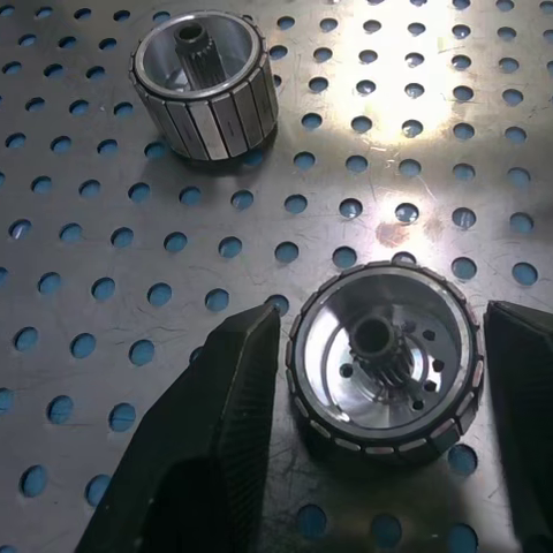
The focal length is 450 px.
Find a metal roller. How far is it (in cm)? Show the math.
Position in the image: (201, 72)
Edges: (143, 102), (270, 70)
Span in the image = √((270 - 143)² + (102 - 70)²) = 131 px
True span ≈ 3.4 cm
Depth = focal length × true span / span in the image = 450 × 3.4 / 131 = 11.7 cm
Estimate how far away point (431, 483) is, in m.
0.094
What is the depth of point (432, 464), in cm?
9.5
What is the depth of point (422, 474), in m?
0.095
